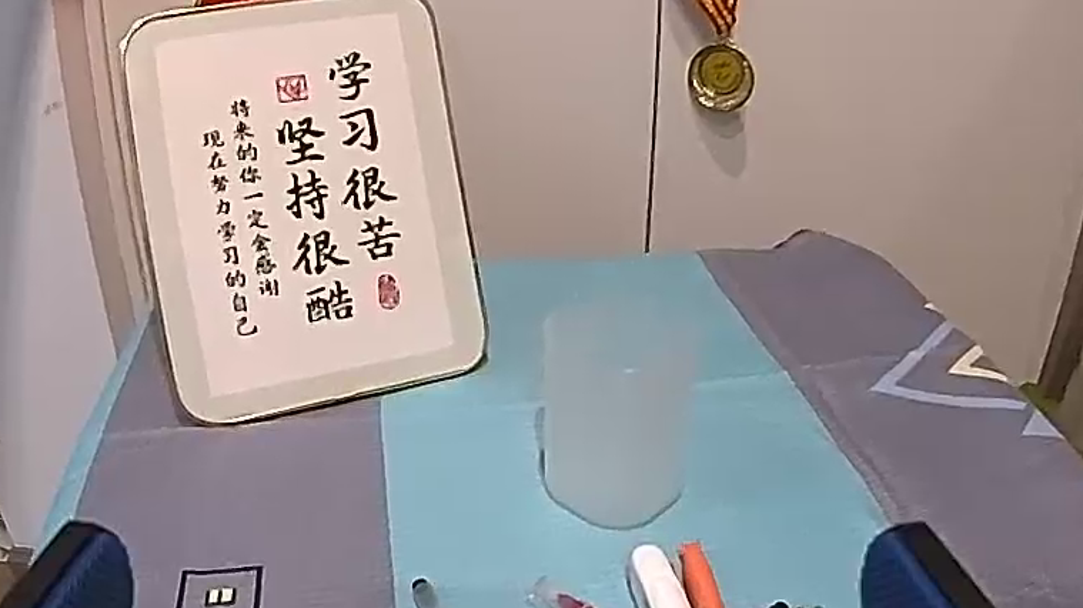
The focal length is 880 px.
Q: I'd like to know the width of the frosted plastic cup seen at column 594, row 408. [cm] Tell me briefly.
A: Maybe 6.9 cm.
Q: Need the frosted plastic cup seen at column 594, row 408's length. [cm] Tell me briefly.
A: Around 11.2 cm, longest side.
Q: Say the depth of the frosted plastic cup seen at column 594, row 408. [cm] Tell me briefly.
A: Depth: 38.9 cm.
